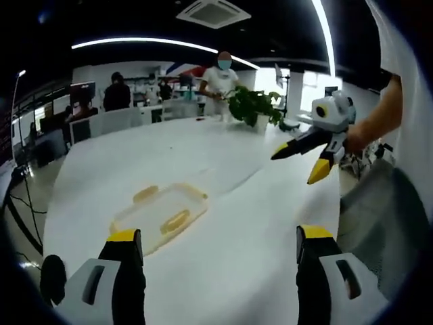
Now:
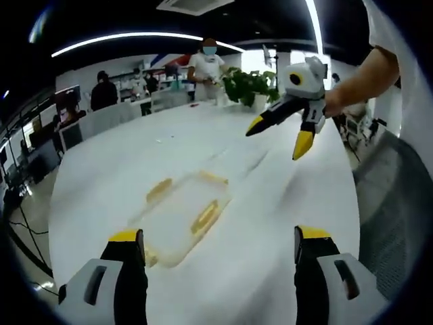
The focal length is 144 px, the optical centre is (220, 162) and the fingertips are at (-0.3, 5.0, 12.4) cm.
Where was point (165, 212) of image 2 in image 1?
[146, 213]
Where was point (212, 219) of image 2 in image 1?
[183, 225]
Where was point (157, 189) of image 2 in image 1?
[143, 194]
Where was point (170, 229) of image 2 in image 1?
[147, 228]
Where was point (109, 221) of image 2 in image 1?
[102, 216]
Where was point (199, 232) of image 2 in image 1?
[168, 234]
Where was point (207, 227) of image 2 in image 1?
[177, 231]
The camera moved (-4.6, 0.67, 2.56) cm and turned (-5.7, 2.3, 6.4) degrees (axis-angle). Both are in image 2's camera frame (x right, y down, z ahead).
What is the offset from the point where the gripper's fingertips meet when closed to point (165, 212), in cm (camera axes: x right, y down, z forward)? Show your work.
Match in image 1: (146, 213)
Lens distortion: too large to triangulate
Depth by eye: about 21.0 cm
Right of the camera: about -8.8 cm
Down from the camera: about 7.9 cm
Offset = (right, down, depth) - fingertips = (-8.8, 7.9, 21.0) - (-0.3, 5.0, 12.4) = (-8.5, 2.9, 8.6) cm
If I closed now, would that point be between the fingertips? no
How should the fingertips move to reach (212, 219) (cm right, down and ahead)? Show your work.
Match in image 1: (183, 225)
Lens distortion: too large to triangulate
Depth by eye: about 18.8 cm
Right of the camera: about -1.0 cm
Down from the camera: about 7.7 cm
Offset = (right, down, depth) - fingertips = (-1.0, 7.7, 18.8) - (-0.3, 5.0, 12.4) = (-0.7, 2.7, 6.4) cm
If I closed now, would that point be between the fingertips? no
